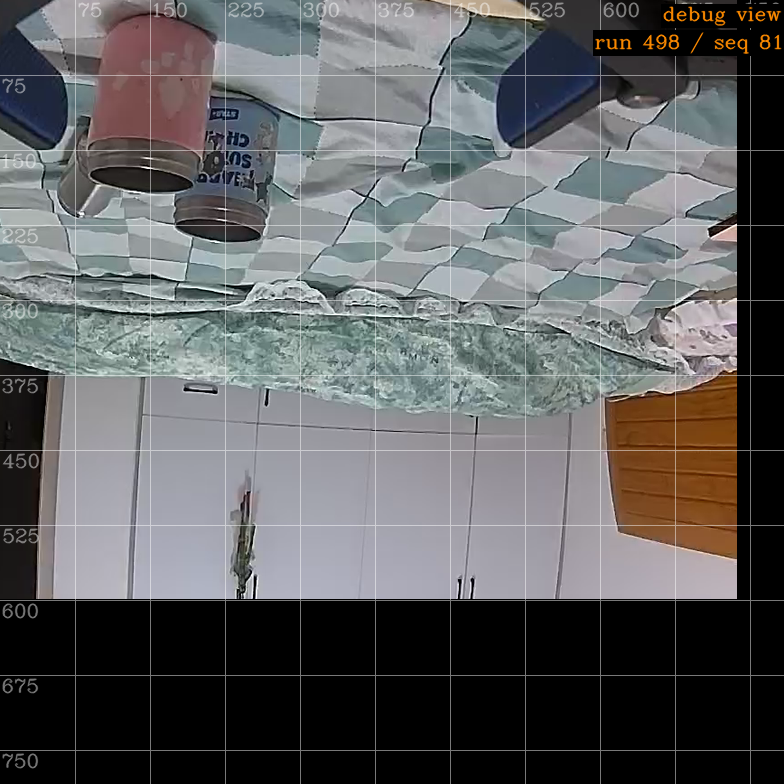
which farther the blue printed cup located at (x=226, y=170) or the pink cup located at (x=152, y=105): the blue printed cup
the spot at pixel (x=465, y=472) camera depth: 2.59 meters
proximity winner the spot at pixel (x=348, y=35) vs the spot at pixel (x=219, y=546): the spot at pixel (x=348, y=35)
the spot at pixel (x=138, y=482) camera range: 2.29 meters
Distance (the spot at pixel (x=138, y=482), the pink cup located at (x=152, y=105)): 2.16 meters
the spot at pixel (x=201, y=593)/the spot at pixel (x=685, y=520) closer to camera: the spot at pixel (x=685, y=520)
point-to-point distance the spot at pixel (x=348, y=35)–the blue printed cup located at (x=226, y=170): 0.15 meters
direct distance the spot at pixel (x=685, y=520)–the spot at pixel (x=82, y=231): 1.82 meters
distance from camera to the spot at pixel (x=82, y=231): 0.94 meters
